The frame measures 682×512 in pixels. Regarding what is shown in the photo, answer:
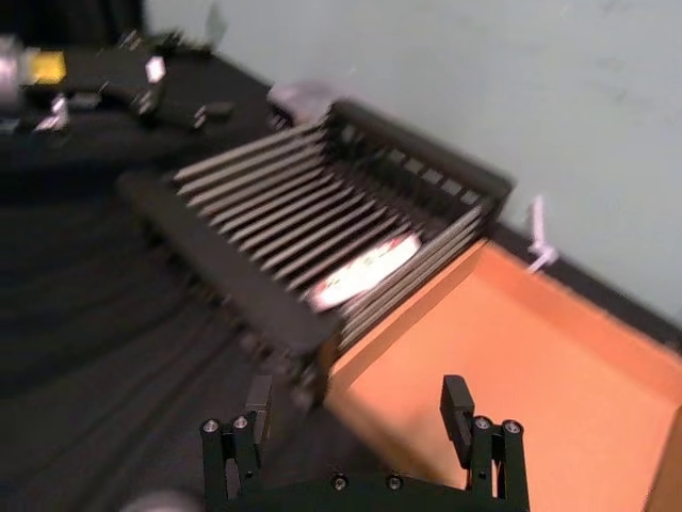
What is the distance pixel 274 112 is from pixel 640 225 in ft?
1.476

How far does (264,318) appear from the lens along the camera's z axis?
0.237 m

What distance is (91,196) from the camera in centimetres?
43.7

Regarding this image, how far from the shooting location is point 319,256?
39.7cm

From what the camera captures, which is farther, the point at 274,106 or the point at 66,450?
the point at 274,106

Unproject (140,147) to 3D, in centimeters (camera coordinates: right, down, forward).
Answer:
(-25.1, -14.2, 51.5)

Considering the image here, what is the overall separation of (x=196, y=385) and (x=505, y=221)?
373 mm

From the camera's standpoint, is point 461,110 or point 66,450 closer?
point 66,450

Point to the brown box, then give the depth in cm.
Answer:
(510,351), 34.4 cm

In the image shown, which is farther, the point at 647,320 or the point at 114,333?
the point at 647,320

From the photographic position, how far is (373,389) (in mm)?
307

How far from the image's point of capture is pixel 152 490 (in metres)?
0.246

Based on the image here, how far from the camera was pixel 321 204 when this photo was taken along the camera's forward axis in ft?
1.466

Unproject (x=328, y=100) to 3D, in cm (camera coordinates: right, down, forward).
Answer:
(-2.0, -21.2, 55.1)

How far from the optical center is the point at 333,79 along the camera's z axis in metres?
0.601

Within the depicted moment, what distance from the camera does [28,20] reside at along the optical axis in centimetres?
79.3

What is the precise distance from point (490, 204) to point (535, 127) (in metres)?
0.123

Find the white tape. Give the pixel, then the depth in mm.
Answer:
[364, 269], 288 mm

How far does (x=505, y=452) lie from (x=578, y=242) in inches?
13.91
